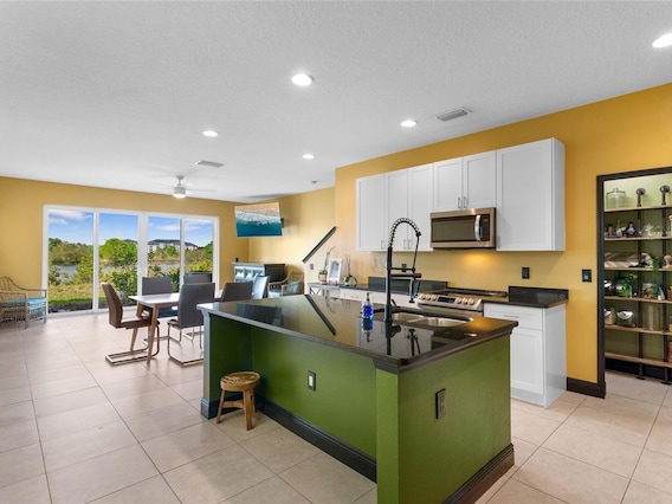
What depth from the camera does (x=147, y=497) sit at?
201cm

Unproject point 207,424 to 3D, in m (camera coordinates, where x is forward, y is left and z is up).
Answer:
(2.85, 0.98, -1.32)

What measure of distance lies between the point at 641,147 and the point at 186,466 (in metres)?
4.20

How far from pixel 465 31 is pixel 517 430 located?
2767 millimetres

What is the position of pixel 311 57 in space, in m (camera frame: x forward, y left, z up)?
(2.56, 0.17, 1.36)

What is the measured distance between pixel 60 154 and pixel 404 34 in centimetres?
510

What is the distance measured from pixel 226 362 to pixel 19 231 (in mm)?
6447

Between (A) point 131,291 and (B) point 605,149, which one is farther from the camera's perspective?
(A) point 131,291

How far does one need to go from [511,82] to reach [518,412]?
268 centimetres

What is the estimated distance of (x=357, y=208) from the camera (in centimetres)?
511

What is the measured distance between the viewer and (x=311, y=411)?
2.57m

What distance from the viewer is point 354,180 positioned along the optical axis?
5.58m

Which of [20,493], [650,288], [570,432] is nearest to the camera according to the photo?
[20,493]

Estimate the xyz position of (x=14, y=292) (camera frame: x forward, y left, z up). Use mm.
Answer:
(6554, 5526, -703)

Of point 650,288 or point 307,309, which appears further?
point 650,288

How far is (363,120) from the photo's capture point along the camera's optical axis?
148 inches

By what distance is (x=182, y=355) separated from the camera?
473 centimetres

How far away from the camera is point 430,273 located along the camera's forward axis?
4569 mm

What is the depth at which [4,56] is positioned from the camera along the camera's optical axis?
2586 millimetres

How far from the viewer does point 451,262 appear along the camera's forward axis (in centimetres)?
435

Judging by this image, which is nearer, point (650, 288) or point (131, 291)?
point (650, 288)

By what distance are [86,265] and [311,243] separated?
15.1 ft

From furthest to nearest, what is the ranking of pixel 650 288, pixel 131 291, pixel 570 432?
pixel 131 291 → pixel 650 288 → pixel 570 432
